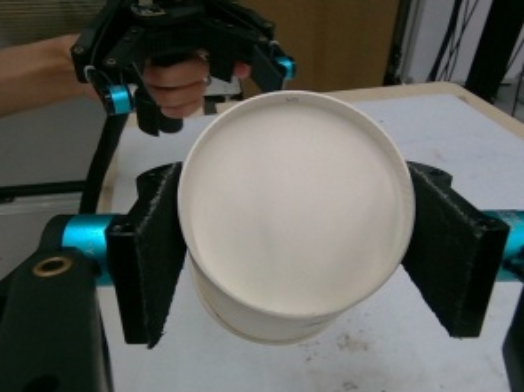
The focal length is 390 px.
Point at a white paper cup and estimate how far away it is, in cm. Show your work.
Location: (297, 190)
Endpoints: (221, 117), (355, 303)
Apparent size = sqrt((355 - 221)**2 + (303 - 117)**2) = 229 px
Real size ~ 5.6 cm
Distance = focal length * real size / apparent size = 390 * 5.6 / 229 = 9.5 cm
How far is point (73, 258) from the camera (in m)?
0.07
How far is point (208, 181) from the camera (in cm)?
9.6
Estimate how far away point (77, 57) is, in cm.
22.3
